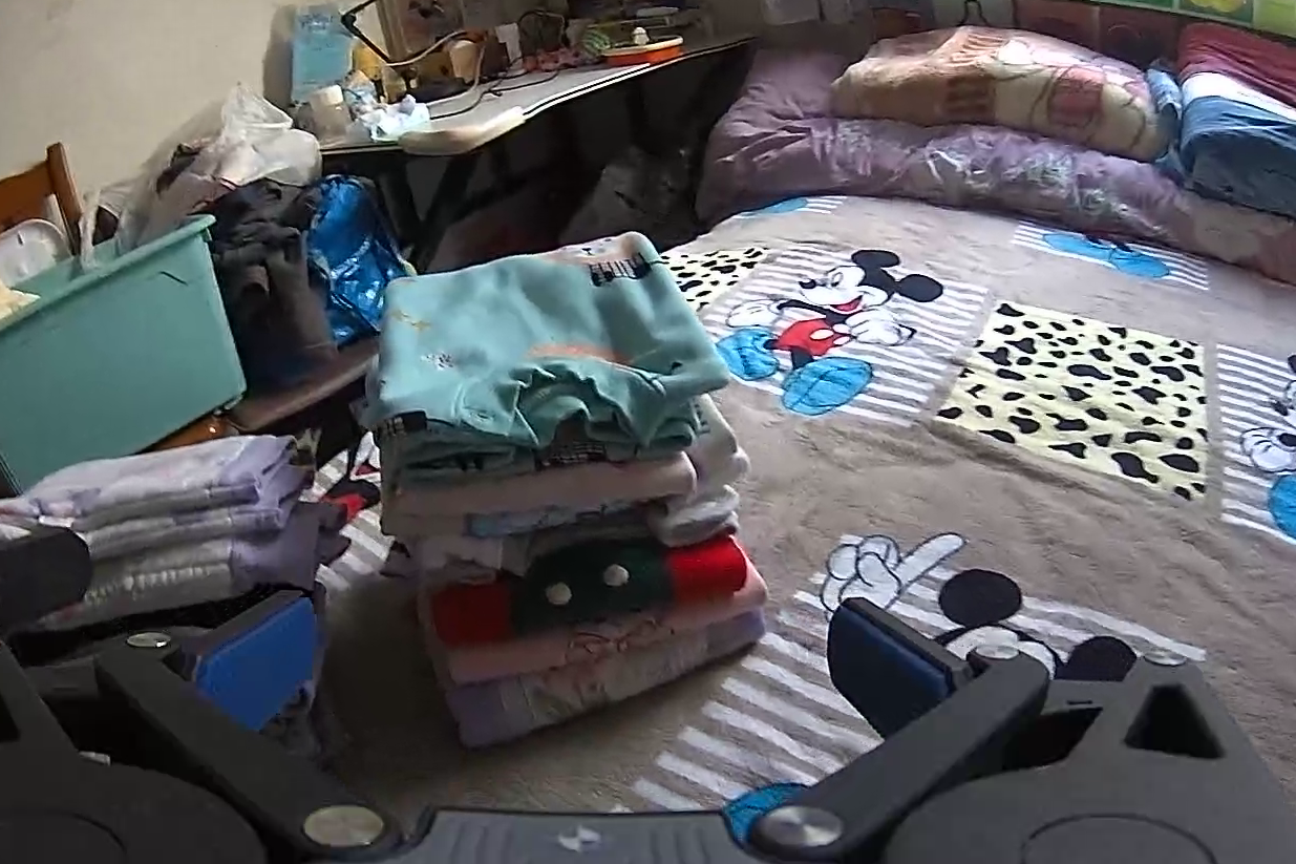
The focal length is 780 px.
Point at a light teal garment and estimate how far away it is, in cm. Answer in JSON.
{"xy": [573, 354], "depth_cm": 45.4}
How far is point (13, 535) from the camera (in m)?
0.359
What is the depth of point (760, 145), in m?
1.353
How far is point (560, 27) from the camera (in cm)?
179.1
